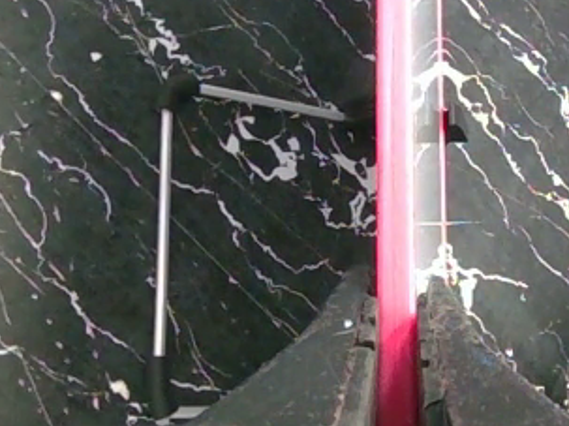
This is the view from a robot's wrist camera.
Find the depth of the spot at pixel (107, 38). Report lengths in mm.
approx. 381 mm
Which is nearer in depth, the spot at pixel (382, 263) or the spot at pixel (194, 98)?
the spot at pixel (382, 263)
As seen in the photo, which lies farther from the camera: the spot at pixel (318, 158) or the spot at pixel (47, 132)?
the spot at pixel (318, 158)
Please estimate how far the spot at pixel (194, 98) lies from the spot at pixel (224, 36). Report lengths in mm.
approx. 39 mm
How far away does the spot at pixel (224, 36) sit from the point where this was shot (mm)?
approx. 411 mm
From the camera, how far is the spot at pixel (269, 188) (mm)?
approx. 405 mm
